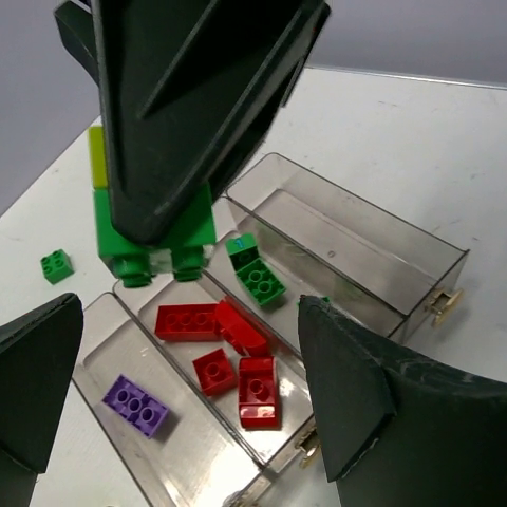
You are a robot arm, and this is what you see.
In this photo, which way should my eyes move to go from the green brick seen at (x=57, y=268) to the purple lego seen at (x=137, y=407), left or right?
Right.
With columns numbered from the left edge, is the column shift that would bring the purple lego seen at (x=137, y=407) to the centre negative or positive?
Positive.
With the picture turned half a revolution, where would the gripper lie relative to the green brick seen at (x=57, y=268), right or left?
Left.
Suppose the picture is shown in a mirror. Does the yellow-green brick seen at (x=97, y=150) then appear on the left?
No.
